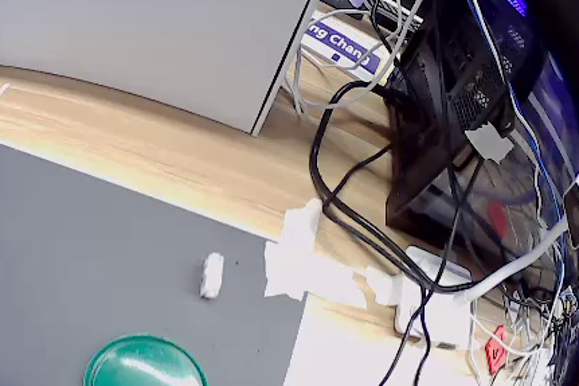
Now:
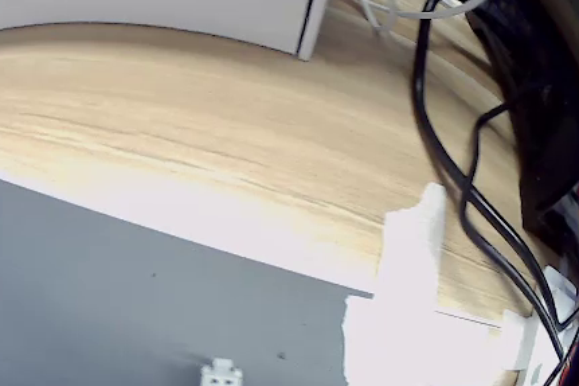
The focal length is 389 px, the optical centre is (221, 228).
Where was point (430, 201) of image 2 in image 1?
[311, 206]
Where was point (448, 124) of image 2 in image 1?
[332, 169]
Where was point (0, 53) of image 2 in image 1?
[76, 97]
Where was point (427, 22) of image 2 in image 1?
[330, 111]
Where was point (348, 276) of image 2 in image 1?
[267, 234]
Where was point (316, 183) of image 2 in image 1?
[253, 194]
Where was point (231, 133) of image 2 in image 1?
[216, 170]
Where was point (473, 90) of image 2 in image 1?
[361, 148]
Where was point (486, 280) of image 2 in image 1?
[350, 248]
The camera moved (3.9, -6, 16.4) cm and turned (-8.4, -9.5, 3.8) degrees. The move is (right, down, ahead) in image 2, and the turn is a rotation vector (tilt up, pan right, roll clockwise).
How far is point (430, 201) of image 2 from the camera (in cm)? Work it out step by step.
Same point in image 1: (311, 206)
Lens distortion: too large to triangulate
Depth ≈ 13.4 cm
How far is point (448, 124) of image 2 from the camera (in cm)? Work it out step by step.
Same point in image 1: (332, 169)
Lens distortion: too large to triangulate
Depth ≈ 14.6 cm
